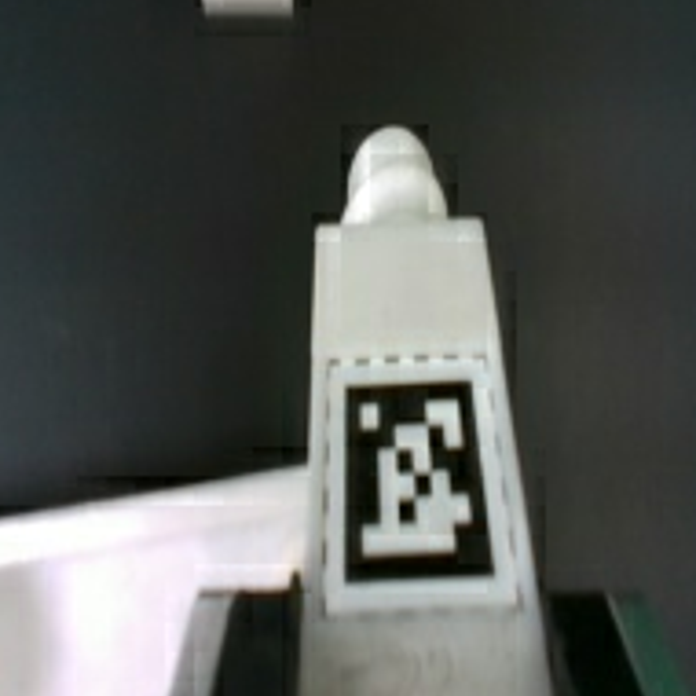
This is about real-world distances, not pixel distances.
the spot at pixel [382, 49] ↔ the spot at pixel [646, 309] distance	4.2 inches
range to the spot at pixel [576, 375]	7.7 inches
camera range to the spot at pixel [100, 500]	7.0 inches
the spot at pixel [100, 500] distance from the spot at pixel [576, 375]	6.1 inches
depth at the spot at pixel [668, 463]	7.7 inches
